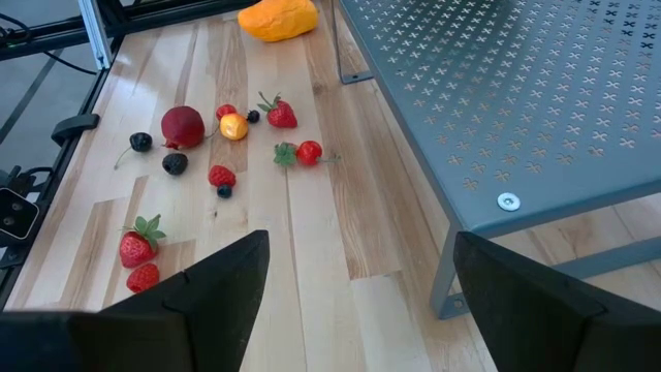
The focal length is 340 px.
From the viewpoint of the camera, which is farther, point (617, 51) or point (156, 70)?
point (156, 70)

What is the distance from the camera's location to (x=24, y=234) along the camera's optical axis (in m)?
0.340

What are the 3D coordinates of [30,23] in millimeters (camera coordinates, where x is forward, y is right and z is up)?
(632, -570, 309)

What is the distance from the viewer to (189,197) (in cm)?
35.3

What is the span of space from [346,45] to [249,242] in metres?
0.450

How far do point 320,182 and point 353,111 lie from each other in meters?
0.110

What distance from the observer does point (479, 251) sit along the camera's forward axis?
91 mm

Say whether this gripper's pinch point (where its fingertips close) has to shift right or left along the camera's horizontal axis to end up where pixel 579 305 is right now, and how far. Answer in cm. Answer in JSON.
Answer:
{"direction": "right", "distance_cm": 3.5}

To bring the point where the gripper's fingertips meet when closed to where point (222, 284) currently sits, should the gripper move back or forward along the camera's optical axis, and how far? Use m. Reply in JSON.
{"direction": "back", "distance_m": 0.036}

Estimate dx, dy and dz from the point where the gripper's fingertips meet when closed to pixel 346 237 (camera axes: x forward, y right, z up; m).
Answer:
(0.189, 0.002, -0.025)

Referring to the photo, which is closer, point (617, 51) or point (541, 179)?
point (541, 179)

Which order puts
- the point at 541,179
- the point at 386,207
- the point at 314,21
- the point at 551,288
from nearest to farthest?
the point at 551,288
the point at 541,179
the point at 386,207
the point at 314,21

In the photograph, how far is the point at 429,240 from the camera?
0.285 meters

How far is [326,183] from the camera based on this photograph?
0.338 m

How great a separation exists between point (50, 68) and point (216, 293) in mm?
723

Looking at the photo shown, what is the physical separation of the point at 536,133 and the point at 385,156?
187mm

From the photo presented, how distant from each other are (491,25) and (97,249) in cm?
39.3

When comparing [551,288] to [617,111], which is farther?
[617,111]

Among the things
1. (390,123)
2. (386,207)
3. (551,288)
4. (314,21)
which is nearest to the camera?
(551,288)

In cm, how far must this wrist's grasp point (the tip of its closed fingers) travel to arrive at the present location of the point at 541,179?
9.7

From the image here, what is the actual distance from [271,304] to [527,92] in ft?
0.757

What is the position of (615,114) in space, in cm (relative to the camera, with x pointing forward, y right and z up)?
(16.8, 14.2, 3.7)

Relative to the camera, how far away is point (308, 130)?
389 mm

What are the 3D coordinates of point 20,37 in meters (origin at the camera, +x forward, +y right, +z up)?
(0.615, -0.573, 0.274)

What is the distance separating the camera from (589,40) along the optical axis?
0.674ft

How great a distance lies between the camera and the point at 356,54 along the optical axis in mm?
470

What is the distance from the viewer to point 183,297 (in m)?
0.064
